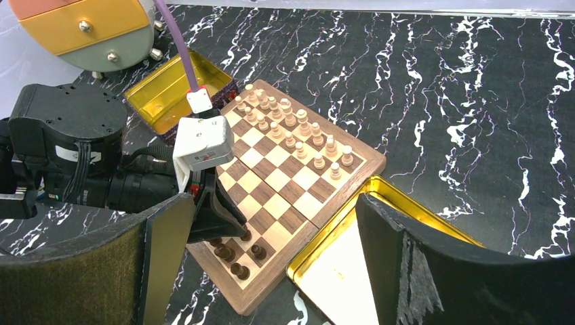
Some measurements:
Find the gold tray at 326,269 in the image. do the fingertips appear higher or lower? higher
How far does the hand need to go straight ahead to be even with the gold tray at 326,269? 5.7 centimeters
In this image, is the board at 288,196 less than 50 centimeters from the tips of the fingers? yes
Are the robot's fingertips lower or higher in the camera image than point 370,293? higher
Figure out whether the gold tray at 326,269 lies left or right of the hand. right
